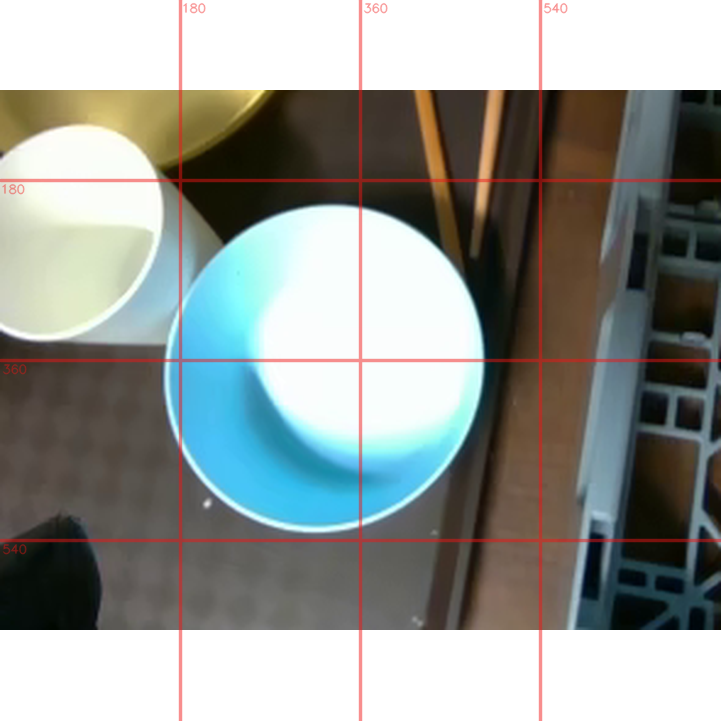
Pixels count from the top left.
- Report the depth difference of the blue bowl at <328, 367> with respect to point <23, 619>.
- 25.2cm
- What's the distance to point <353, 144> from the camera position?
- 35.4cm
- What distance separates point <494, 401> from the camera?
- 32.3cm
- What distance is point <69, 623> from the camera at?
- 9.8cm
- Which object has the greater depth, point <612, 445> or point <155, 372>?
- point <155, 372>
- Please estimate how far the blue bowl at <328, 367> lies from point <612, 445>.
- 15.0cm
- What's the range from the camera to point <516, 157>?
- 33.2cm
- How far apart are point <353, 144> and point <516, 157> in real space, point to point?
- 7.4cm
